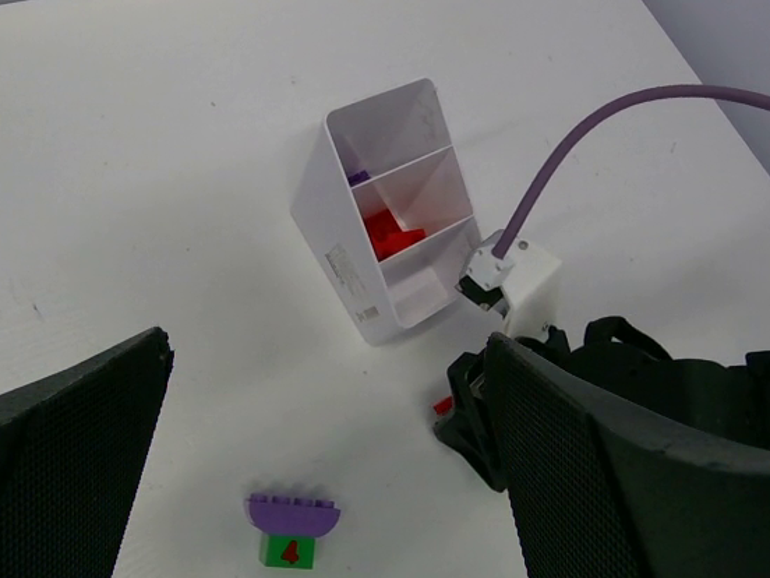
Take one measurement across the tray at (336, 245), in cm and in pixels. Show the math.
True span ≈ 13.6 cm
Edges: (306, 243), (467, 190)
Apparent span = √((467 - 306)² + (243 - 190)²) = 169 px
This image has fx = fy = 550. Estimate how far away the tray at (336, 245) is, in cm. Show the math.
Distance = focal length · true span / apparent span = 550 · 13.6 / 169 = 44.3 cm
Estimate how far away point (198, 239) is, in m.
0.439
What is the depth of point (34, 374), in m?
0.375
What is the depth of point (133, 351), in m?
0.125
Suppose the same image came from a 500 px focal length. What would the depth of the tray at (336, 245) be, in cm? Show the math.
Distance = focal length · true span / apparent span = 500 · 13.6 / 169 = 40.2 cm
